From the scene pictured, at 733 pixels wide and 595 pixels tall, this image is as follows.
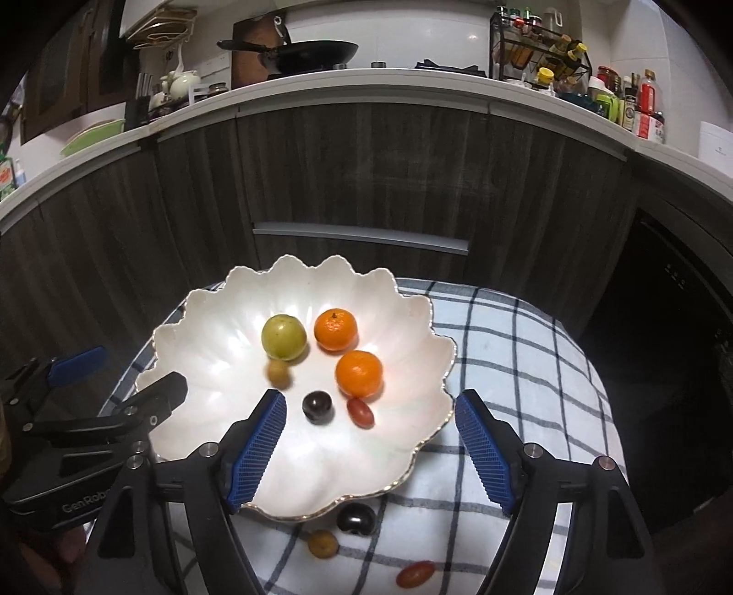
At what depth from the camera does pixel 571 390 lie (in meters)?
0.251

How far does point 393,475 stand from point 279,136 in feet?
2.283

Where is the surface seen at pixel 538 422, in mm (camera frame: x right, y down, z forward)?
(167, 106, 230)

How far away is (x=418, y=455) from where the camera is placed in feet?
0.724

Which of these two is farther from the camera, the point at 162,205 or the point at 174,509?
the point at 162,205

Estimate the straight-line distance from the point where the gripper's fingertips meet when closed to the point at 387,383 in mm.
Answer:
142

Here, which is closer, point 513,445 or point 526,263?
point 513,445

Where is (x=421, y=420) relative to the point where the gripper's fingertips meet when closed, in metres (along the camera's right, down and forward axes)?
(0.038, 0.044, 0.075)

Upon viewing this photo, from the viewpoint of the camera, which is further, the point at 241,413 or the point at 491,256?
the point at 491,256

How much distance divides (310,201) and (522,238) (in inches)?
20.69

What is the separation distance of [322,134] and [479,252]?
0.464m

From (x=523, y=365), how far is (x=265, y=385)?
28.2 cm

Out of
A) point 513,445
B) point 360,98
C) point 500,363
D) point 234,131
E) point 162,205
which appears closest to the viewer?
point 513,445

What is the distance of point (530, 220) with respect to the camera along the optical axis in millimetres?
551

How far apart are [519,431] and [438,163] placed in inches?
20.88

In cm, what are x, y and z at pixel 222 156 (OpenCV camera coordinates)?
(-39.7, -42.9, 59.9)

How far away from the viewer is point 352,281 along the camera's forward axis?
32.7 cm

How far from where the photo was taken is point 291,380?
27.1 cm

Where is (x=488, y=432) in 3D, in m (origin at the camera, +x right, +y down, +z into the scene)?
(0.040, 0.040, 0.085)

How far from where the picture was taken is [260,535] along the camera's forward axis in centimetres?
15.9

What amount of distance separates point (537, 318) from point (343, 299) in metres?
0.264

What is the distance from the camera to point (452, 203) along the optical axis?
0.581 metres

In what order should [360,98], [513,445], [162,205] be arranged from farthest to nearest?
[162,205] > [360,98] > [513,445]

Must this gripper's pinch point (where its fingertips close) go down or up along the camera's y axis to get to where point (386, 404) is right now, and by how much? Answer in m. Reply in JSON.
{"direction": "down", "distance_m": 0.045}

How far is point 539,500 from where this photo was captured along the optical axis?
0.053 metres

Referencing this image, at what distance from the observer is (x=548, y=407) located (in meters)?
0.241

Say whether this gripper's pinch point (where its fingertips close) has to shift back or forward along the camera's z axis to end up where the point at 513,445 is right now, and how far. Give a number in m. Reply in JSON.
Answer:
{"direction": "back", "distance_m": 0.053}
